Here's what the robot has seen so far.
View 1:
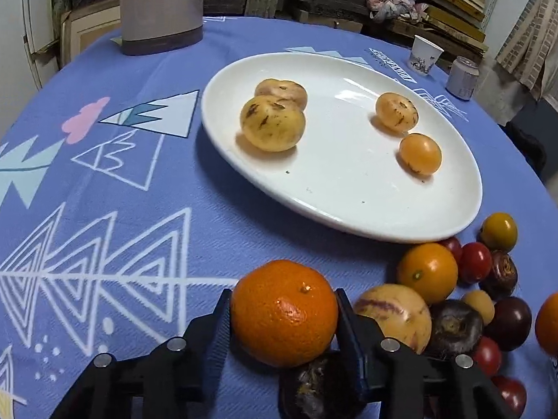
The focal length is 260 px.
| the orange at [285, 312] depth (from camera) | 9 cm |
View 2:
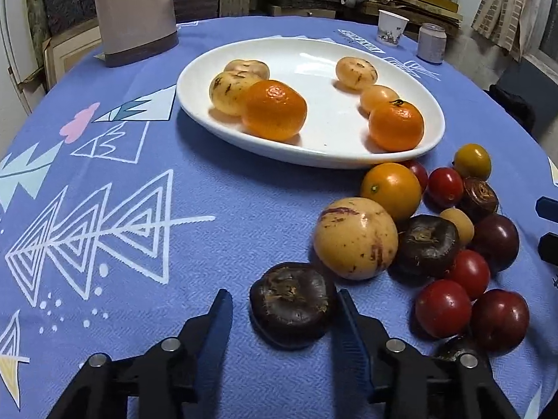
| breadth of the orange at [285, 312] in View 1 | 4 cm |
